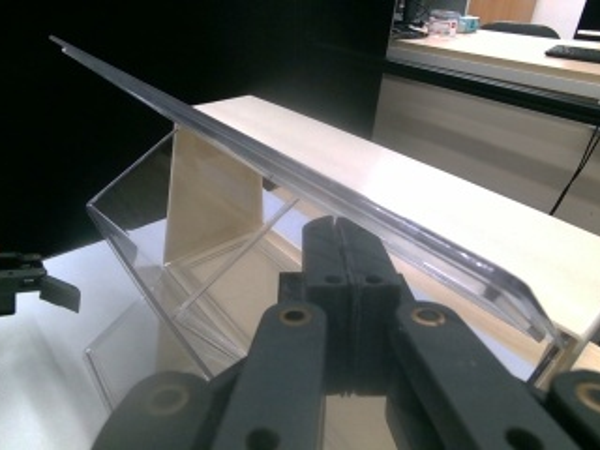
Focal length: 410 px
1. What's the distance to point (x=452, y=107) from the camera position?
That's 154.8 cm.
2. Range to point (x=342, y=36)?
125.0 cm or so.
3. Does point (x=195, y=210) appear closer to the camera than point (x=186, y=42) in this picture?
yes
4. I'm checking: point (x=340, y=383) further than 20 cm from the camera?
no
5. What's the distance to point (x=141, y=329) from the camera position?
Somewhere near 33.5 cm.
